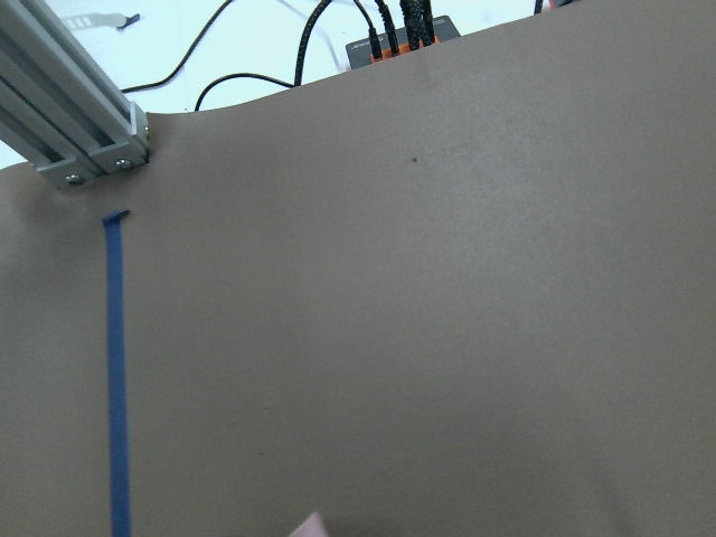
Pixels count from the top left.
<question>Say the depth of the point at <360, 344>. Give it in cm.</question>
<answer>About 26.3 centimetres</answer>
<question>Say the depth of the point at <589, 77>. Give it in cm.</question>
<answer>About 30.1 centimetres</answer>
<question>Say the depth of the point at <299, 176>. Give it in cm.</question>
<answer>About 30.8 centimetres</answer>
